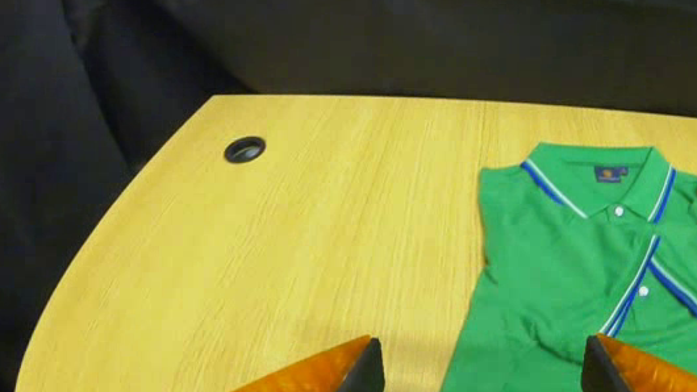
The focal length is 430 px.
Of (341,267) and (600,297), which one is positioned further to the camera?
(341,267)

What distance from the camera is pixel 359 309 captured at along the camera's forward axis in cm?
31.5

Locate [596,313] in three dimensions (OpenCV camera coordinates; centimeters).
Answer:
(17.4, 10.2, 25.7)

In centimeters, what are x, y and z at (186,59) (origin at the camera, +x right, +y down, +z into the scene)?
(-27.5, -23.0, 60.6)

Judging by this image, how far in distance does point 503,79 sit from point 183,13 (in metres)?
0.467

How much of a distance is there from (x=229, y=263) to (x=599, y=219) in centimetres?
34.3

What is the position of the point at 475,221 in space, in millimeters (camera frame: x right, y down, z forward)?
(114, 27, 369)

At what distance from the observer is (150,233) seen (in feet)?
1.360

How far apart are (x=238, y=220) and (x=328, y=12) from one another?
298mm

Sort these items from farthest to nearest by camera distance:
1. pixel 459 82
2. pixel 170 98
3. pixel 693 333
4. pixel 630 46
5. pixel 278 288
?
1. pixel 170 98
2. pixel 459 82
3. pixel 630 46
4. pixel 278 288
5. pixel 693 333

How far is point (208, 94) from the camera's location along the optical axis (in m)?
0.651

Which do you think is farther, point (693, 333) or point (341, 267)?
point (341, 267)

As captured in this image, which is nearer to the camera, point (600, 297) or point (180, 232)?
point (600, 297)

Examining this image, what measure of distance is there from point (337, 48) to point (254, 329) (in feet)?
1.305

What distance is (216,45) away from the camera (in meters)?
0.564

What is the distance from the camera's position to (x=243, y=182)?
18.14 inches

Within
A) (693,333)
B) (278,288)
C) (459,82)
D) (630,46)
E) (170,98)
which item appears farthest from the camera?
(170,98)

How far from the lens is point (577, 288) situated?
282 mm

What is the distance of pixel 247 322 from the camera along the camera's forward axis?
0.319 meters

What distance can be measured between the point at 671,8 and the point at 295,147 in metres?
0.488

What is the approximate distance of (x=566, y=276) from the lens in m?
0.294

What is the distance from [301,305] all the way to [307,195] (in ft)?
0.467

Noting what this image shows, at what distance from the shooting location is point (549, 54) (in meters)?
0.446
